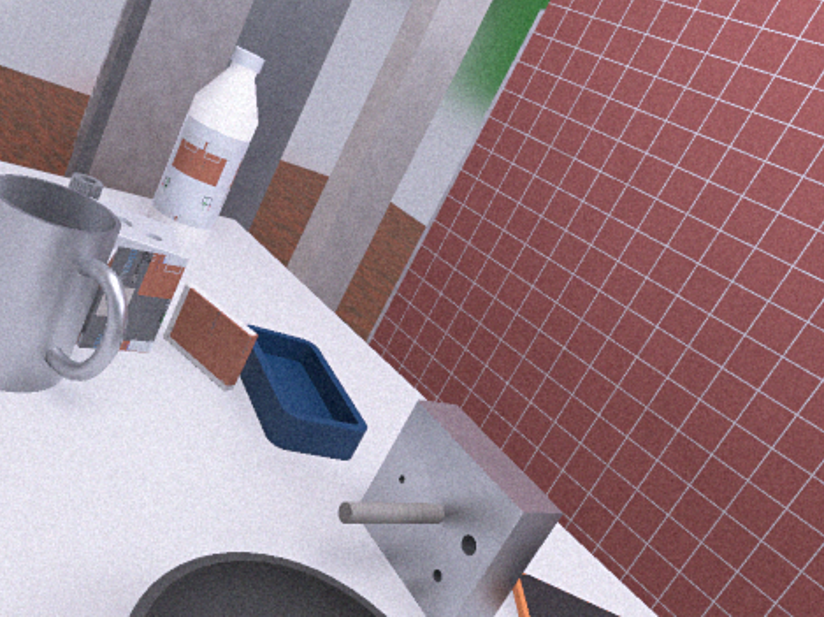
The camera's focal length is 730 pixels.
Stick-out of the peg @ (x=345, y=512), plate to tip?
6.2 centimeters.
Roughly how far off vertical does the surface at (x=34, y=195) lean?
0°.
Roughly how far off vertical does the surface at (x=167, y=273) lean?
0°.
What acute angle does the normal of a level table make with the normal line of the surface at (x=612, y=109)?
90°.
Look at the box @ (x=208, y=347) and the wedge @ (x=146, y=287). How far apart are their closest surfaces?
2.0 centimeters.
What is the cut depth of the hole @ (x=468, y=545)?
1.0 centimeters.
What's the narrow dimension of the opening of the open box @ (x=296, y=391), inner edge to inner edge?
5.1 centimeters.
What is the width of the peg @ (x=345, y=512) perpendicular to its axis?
1.0 centimeters.
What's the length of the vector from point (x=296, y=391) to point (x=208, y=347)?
7.1 centimeters.
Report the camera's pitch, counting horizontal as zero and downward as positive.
15°.
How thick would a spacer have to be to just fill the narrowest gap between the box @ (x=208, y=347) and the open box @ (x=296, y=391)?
1.1 centimeters.
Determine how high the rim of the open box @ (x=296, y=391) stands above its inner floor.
1.7 centimeters.
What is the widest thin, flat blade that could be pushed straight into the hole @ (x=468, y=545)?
1.0 centimeters.
